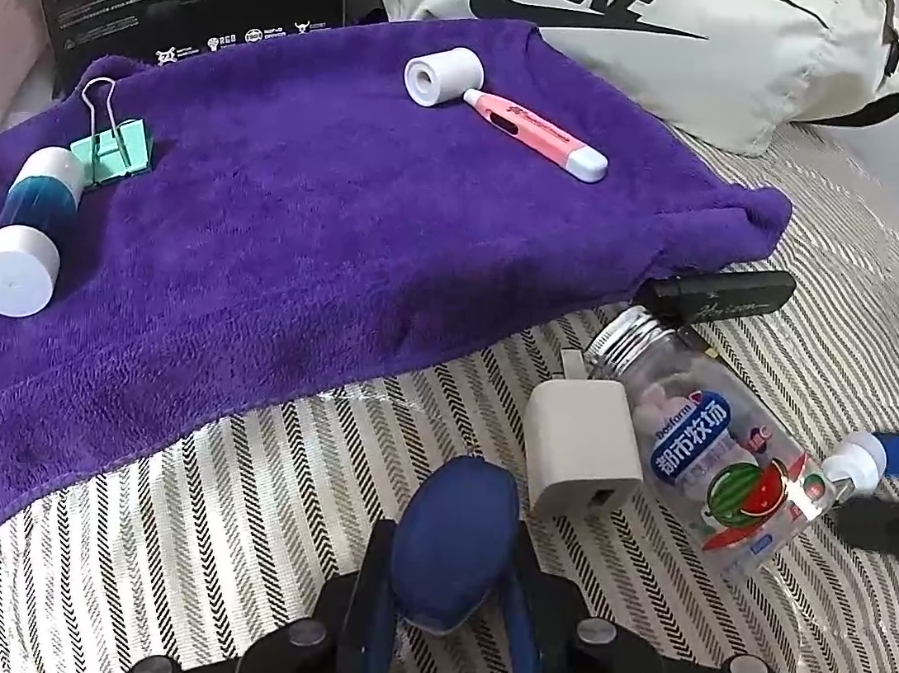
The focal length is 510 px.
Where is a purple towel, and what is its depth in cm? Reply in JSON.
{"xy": [290, 232], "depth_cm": 17.5}
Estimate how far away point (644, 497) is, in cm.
14.0
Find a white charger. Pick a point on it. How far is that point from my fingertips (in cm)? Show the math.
Where the fingertips would meet: pixel (447, 538), depth ≈ 13.1 cm
White charger: pixel (584, 450), depth ≈ 11.8 cm
Ahead = object depth - fingertip depth = 11.8 - 13.1 = -1.3 cm
Right of the fingertips ≈ 3.3 cm
Down from the fingertips ≈ -2.4 cm
Straight-line distance = √(ahead² + right² + down²) = √((-1.3)² + 3.3² + (-2.4)²) = 4.3 cm
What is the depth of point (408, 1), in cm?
26.7
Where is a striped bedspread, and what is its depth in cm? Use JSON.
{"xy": [868, 298], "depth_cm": 21.1}
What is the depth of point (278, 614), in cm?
11.5
